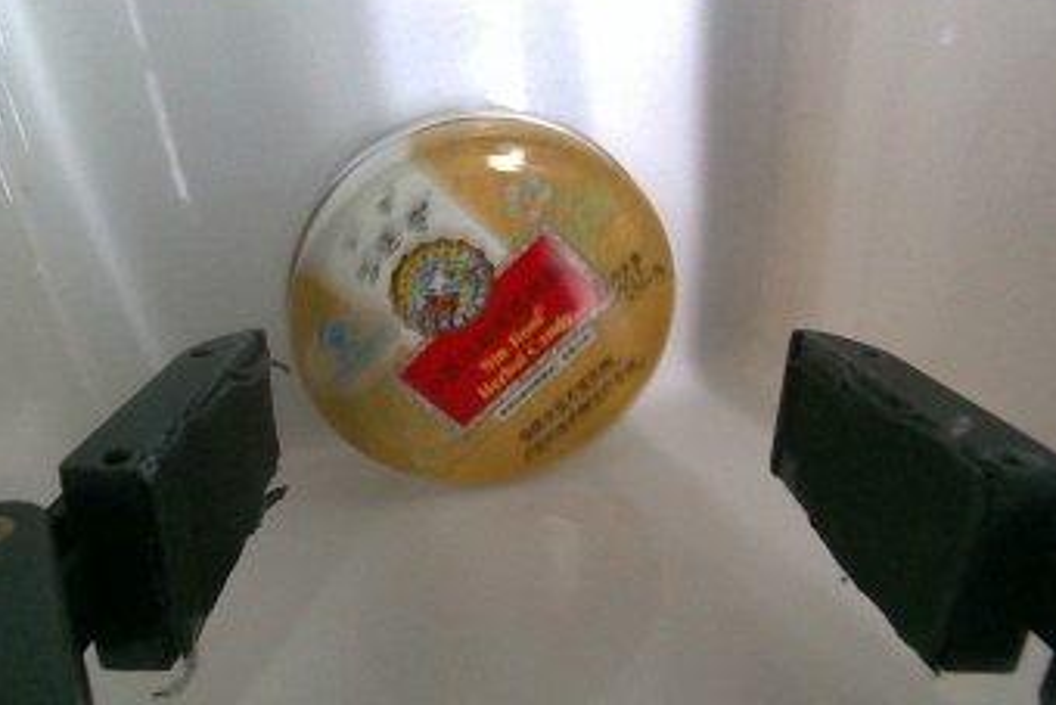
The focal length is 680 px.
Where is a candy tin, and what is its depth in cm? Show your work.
Pixel: (482, 296)
Edges: (290, 298), (672, 298)
Span in the image = 672 - 290 = 382 px
Physical span ≈ 6.7 cm
Depth = focal length · physical span / span in the image = 680 · 6.7 / 382 = 11.9 cm
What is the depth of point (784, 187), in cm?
14.6
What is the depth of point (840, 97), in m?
0.140
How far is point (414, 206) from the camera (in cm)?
10.8
